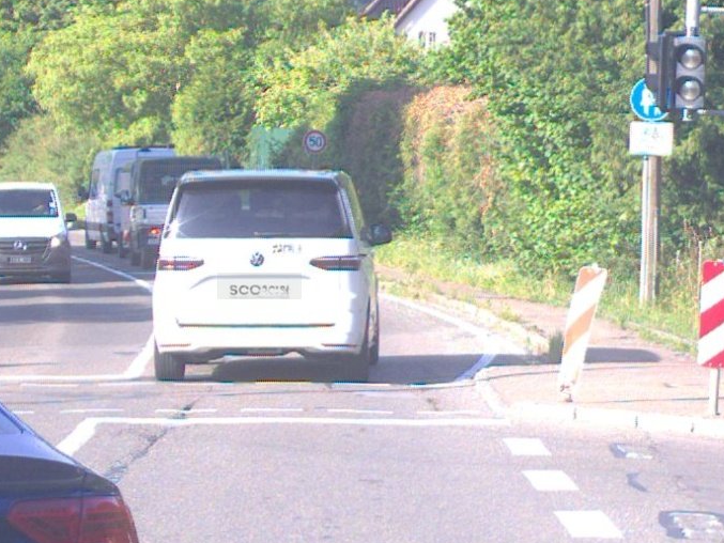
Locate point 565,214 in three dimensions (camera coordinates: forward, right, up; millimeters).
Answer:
(58873, 3264, 915)

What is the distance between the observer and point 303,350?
3255 centimetres

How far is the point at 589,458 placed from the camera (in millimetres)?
23225

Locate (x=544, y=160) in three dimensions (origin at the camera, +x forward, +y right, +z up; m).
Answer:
(59.05, 2.95, 1.77)

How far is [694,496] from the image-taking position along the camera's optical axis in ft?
65.9

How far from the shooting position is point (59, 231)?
6827 centimetres

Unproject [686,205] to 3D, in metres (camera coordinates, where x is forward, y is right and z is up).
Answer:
(50.78, 4.49, 0.91)

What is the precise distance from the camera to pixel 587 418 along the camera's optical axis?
2706 cm

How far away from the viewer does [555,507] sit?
759 inches

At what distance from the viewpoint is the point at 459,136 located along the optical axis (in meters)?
72.5

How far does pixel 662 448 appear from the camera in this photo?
2434 centimetres

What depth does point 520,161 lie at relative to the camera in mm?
67798
